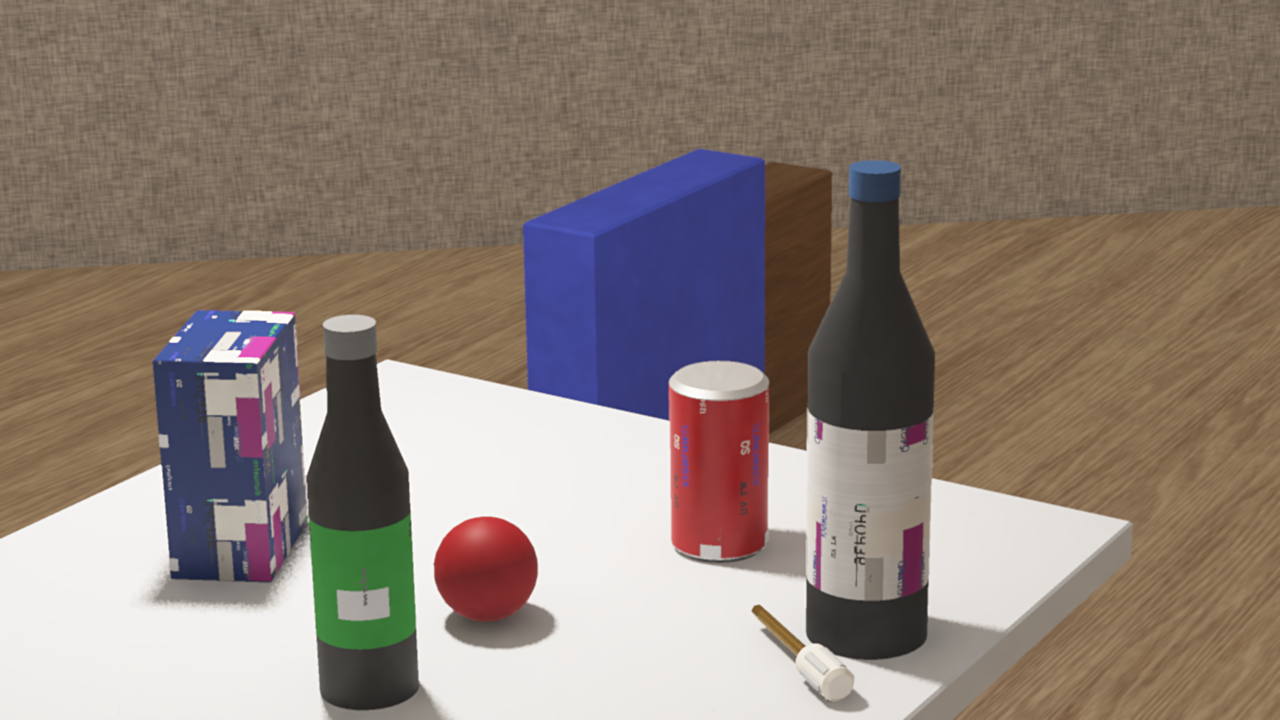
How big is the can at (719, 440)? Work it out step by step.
True span ≈ 13.4 cm
Endpoints: (719, 361), (719, 562)
Span in pixels = 562 - 361 = 201 px
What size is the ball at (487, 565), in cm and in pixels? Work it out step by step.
True span ≈ 6.5 cm
Endpoints: (448, 605), (522, 532)
Span in pixels = √((522 - 448)² + (605 - 532)²) = 104 px
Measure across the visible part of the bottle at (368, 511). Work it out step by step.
True span ≈ 5.9 cm
Endpoints: (308, 515), (410, 509)
Span in pixels = √((410 - 308)² + (515 - 509)²) = 102 px
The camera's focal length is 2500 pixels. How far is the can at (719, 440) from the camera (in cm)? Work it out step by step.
Distance from the camera = focal length · true span / span in pixels = 2500 · 13.4 / 201 = 166.7 cm
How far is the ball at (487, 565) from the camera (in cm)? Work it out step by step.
Distance from the camera = focal length · true span / span in pixels = 2500 · 6.5 / 104 = 156.2 cm
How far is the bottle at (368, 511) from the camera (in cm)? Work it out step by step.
Distance from the camera = focal length · true span / span in pixels = 2500 · 5.9 / 102 = 144.6 cm
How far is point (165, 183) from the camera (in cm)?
499.5
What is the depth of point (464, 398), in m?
1.970
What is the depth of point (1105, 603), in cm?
348.5
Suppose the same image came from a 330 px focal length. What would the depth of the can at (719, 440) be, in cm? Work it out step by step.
Distance from the camera = focal length · true span / span in pixels = 330 · 13.4 / 201 = 22.0 cm
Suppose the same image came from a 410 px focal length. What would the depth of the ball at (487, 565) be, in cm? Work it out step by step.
Distance from the camera = focal length · true span / span in pixels = 410 · 6.5 / 104 = 25.6 cm
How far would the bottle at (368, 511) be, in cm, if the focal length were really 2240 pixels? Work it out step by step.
Distance from the camera = focal length · true span / span in pixels = 2240 · 5.9 / 102 = 129.6 cm
